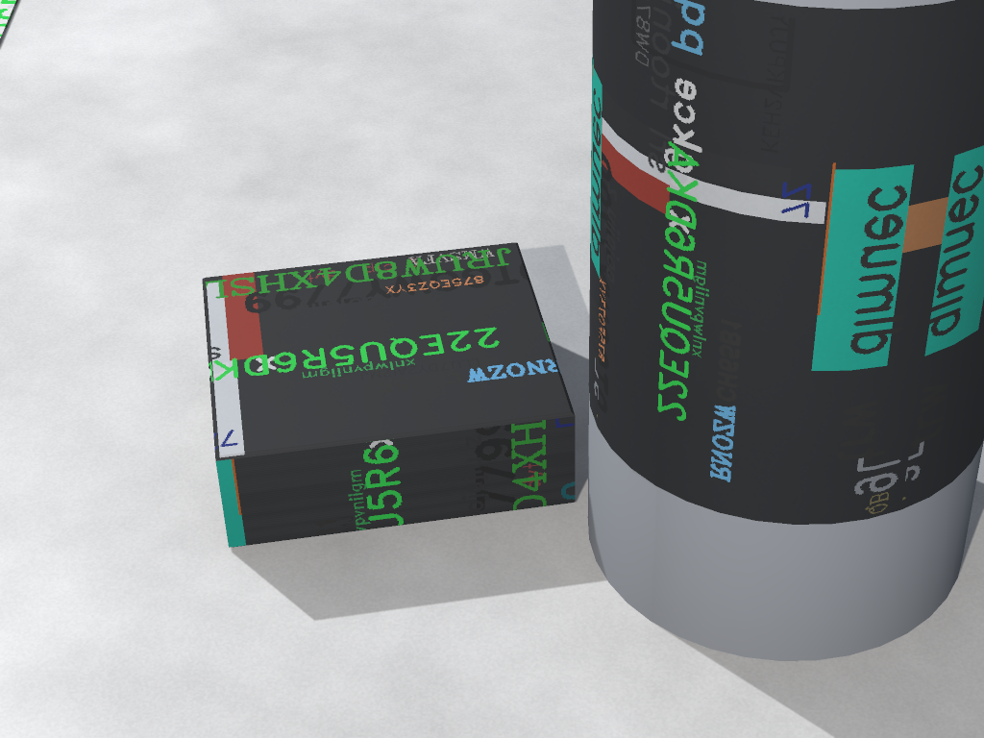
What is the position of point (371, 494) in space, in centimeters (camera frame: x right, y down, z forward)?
(-2.8, 2.9, 42.5)

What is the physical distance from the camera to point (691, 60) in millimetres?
319

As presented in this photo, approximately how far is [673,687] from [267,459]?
0.105 meters

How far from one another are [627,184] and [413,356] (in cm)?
10.8

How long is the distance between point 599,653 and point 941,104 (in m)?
0.147

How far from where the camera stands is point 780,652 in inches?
15.49

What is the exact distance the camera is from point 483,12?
65.1 centimetres

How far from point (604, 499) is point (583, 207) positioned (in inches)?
6.32

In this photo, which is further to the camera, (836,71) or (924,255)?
(924,255)

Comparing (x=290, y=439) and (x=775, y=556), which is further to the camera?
(x=290, y=439)

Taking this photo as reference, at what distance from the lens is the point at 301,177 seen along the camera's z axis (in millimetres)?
563

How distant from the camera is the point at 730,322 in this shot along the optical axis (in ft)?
1.133

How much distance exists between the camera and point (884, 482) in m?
0.367

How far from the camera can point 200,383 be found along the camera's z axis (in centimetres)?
48.0

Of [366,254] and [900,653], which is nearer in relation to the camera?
[900,653]

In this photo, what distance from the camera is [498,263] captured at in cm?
47.1

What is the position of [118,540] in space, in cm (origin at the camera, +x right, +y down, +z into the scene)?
(-8.9, 4.1, 43.1)
